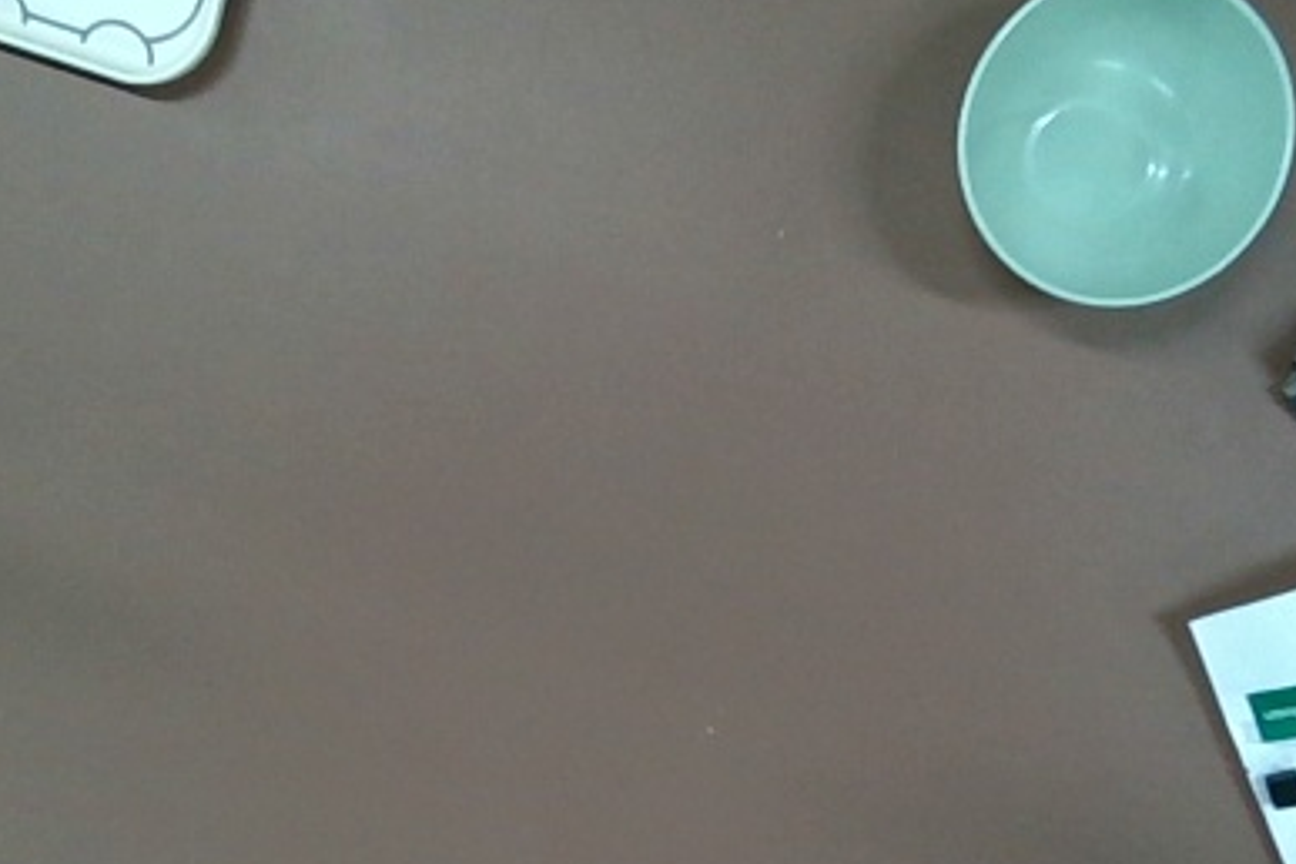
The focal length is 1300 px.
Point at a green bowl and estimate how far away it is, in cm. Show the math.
Pixel: (1126, 125)
Opposite edges: (1012, 19), (1241, 248)
Span in the image = sqrt((1241 - 1012)^2 + (248 - 19)^2) = 324 px
Physical span: about 12.1 cm
Distance = focal length * physical span / span in the image = 1300 * 12.1 / 324 = 48.5 cm
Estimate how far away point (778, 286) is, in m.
0.542
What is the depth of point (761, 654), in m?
0.572
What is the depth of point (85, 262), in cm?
56.2
